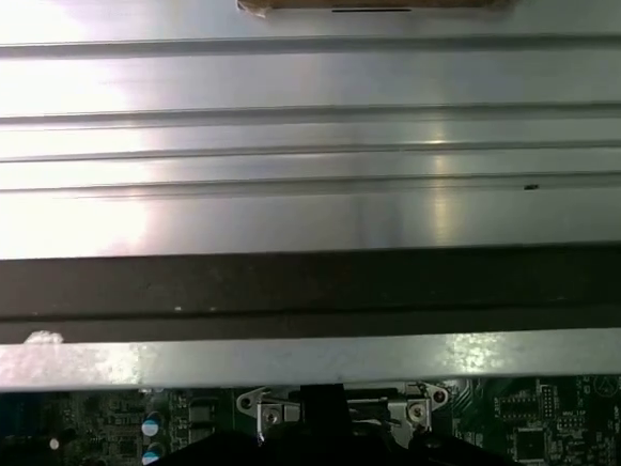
(1) How far away does the spot at pixel (307, 158) sit from the point where this was shot?
A: 1.330 meters B: 0.239 meters C: 0.424 meters D: 0.751 meters
Solution: B
(2) I need to know: is the spot at pixel (394, 34) nearer the camera than the spot at pixel (97, 418) is?
A: Yes B: No
Solution: B
(3) How far apart are the spot at pixel (501, 394) and the spot at pixel (307, 158) in real space, point to point?
A: 0.271 meters B: 0.465 meters C: 0.158 meters
Solution: C
